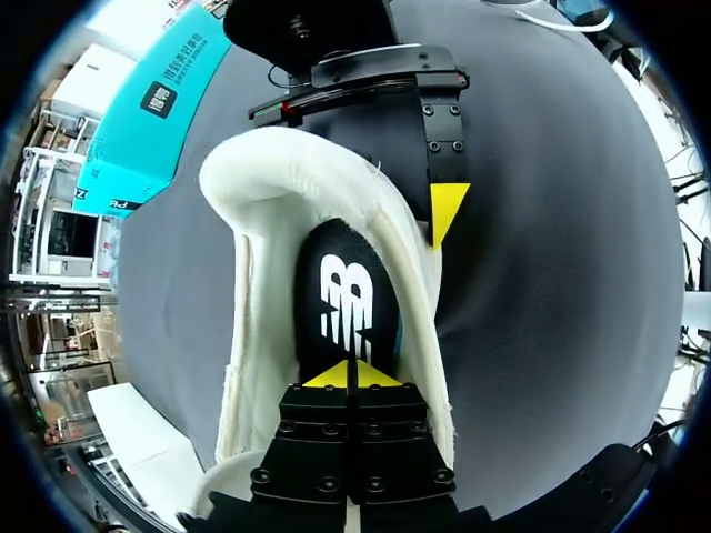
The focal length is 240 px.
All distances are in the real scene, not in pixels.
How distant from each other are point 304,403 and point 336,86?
0.483 feet

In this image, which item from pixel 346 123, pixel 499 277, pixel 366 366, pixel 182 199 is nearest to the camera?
pixel 366 366

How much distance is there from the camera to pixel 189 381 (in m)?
0.22

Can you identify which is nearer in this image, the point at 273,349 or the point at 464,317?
the point at 273,349

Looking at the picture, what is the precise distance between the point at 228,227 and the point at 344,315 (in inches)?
6.03

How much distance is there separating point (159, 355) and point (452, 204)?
1.333 feet

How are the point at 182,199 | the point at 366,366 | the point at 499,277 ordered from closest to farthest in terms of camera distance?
the point at 366,366
the point at 499,277
the point at 182,199

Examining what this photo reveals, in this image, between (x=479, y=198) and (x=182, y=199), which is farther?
(x=182, y=199)

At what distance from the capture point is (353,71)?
0.287 feet

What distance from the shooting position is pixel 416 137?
147 millimetres

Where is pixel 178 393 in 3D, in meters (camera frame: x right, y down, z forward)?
(-0.253, 0.175, 0.234)

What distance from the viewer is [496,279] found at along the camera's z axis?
129 millimetres

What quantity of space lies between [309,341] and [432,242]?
0.09 meters

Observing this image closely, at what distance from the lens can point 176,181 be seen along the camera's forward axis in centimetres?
24.4

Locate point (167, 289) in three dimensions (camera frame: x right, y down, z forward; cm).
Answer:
(-24.5, 2.3, 23.7)

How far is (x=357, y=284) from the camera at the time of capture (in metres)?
0.12

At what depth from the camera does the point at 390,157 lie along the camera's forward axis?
0.15m

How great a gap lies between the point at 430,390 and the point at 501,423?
11.8 centimetres

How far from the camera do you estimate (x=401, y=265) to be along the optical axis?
65mm

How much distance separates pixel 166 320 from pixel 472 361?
348mm

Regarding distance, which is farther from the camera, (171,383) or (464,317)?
(171,383)

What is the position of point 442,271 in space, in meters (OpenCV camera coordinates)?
(0.056, 0.000, 0.140)

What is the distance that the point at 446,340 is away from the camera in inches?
5.42
